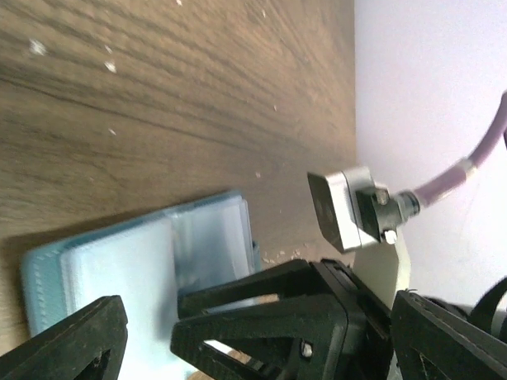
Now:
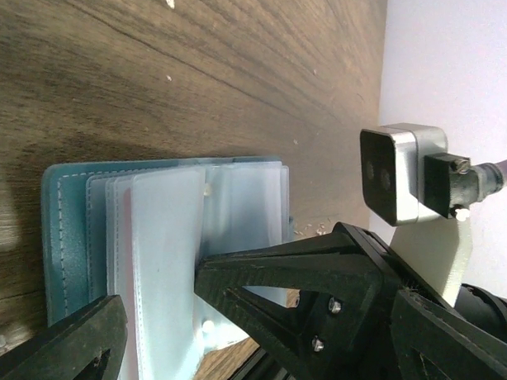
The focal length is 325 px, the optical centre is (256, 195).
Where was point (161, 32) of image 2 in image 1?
[102, 93]
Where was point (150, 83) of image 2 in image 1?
[92, 138]
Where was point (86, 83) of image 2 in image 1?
[25, 146]
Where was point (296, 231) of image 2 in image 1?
[266, 260]
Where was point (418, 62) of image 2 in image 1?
[389, 88]
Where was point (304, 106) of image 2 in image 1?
[265, 141]
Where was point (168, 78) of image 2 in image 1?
[111, 131]
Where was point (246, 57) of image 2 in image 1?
[195, 104]
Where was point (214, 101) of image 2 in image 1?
[162, 147]
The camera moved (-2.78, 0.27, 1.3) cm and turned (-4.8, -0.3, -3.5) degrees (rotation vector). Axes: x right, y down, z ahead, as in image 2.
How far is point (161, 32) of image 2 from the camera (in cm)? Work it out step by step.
Same point in image 1: (102, 93)
Lens distortion: small
Corrected for the turn = (102, 93) rotated by (4.8, 0.3, 3.5) degrees = (107, 53)
Parallax in x = 107 − 161 = -54 px
Pixels from centre = 107 − 256 = -149 px
Depth = (focal length × move right − pixels from centre × move ahead) ÷ parallax = (325 × (-2.78) − (-149) × 1.3) ÷ (-54) = (-903.5 − (-193.7)) ÷ (-54) = -709.8 ÷ (-54) = 13.1 cm
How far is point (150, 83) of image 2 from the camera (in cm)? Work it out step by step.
Same point in image 1: (92, 138)
Lens distortion: small
Corrected for the turn = (92, 138) rotated by (4.8, 0.3, 3.5) degrees = (96, 100)
Parallax in x = 96 − 150 = -54 px
Pixels from centre = 96 − 256 = -160 px
Depth = (focal length × move right − pixels from centre × move ahead) ÷ parallax = (325 × (-2.78) − (-160) × 1.3) ÷ (-54) = (-903.5 − (-208)) ÷ (-54) = -695.5 ÷ (-54) = 12.9 cm
